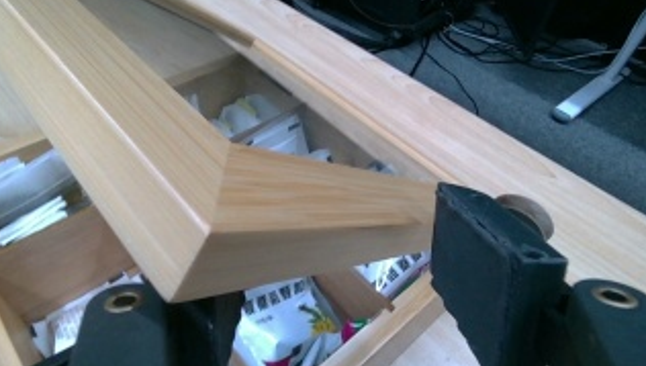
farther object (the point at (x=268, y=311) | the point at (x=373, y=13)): the point at (x=373, y=13)
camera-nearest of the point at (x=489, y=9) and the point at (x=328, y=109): the point at (x=328, y=109)
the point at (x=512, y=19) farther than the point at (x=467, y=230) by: 1.63 meters
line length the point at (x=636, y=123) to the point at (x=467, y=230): 1.87 meters
